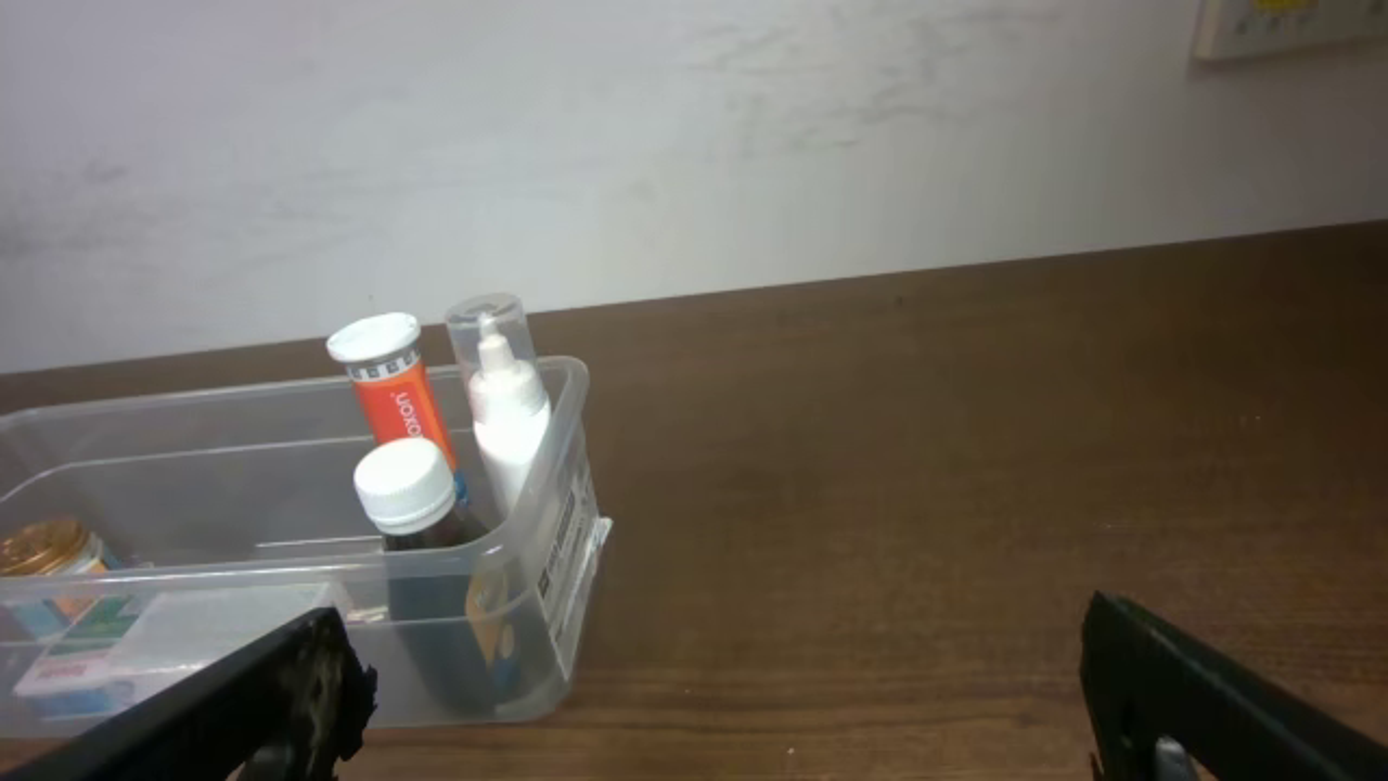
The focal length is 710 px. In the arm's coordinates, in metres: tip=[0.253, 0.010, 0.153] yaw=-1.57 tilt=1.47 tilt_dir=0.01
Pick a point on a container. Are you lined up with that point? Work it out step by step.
Container: at (200, 478)
Spot straight below the gripper: below the image
Error right in the image ~ -0.285 m
Error up in the image ~ 0.236 m
Image right, in the arm's axes = (cos(yaw), sin(yaw)) = (cos(-1.57), sin(-1.57)) = (0.001, -1.000)
Image up, in the arm's axes = (-sin(yaw), cos(yaw)) = (1.000, 0.001)
Move = error right * image right + error up * image up = -0.285 * (0.001, -1.000) + 0.236 * (1.000, 0.001) = (0.236, 0.285) m
Target = tip + move = (0.253, 0.010) + (0.236, 0.285) = (0.489, 0.295) m
Length of the move = sqrt(0.236**2 + 0.285**2) = 0.370 m
Lined up (within 0.02 m)? 0.370 >= 0.02, so no
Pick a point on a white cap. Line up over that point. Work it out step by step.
White cap: at (402, 476)
Spot straight below the gripper: below the image
Error right in the image ~ -0.104 m
Error up in the image ~ 0.122 m
Image right, in the arm's axes = (cos(yaw), sin(yaw)) = (cos(-1.57), sin(-1.57)) = (0.001, -1.000)
Image up, in the arm's axes = (-sin(yaw), cos(yaw)) = (1.000, 0.001)
Move = error right * image right + error up * image up = -0.104 * (0.001, -1.000) + 0.122 * (1.000, 0.001) = (0.122, 0.104) m
Target = tip + move = (0.253, 0.010) + (0.122, 0.104) = (0.375, 0.114) m
Length of the move = sqrt(0.122**2 + 0.104**2) = 0.160 m
Lined up already (within 0.02 m)? 0.160 >= 0.02, so no
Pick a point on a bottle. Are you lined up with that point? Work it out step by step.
Bottle: at (508, 398)
Spot straight below the gripper: below the image
Error right in the image ~ -0.080 m
Error up in the image ~ 0.172 m
Image right, in the arm's axes = (cos(yaw), sin(yaw)) = (cos(-1.57), sin(-1.57)) = (0.001, -1.000)
Image up, in the arm's axes = (-sin(yaw), cos(yaw)) = (1.000, 0.001)
Move = error right * image right + error up * image up = -0.080 * (0.001, -1.000) + 0.172 * (1.000, 0.001) = (0.172, 0.080) m
Target = tip + move = (0.253, 0.010) + (0.172, 0.080) = (0.425, 0.090) m
Length of the move = sqrt(0.172**2 + 0.080**2) = 0.190 m
Lined up (within 0.02 m)? 0.190 >= 0.02, so no
